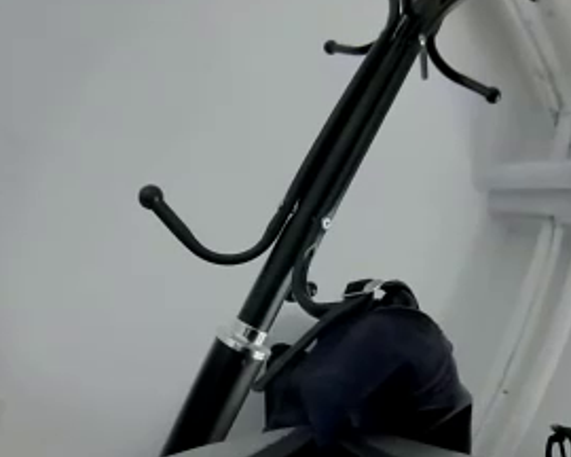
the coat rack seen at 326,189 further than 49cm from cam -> no
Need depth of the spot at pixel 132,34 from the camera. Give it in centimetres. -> about 77.2cm
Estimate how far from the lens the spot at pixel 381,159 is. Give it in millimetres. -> about 1162mm
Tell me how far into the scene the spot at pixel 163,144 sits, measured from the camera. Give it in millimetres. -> about 828mm
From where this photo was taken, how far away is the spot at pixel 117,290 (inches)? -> about 30.8in
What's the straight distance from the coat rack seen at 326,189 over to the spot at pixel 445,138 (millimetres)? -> about 1295mm
